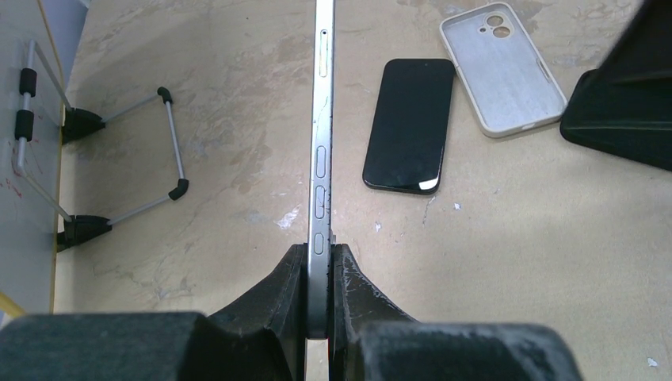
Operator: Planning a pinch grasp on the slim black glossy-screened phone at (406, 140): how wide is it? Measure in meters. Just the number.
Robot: 0.070
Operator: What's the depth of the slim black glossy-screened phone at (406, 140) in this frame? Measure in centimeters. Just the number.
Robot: 32.2
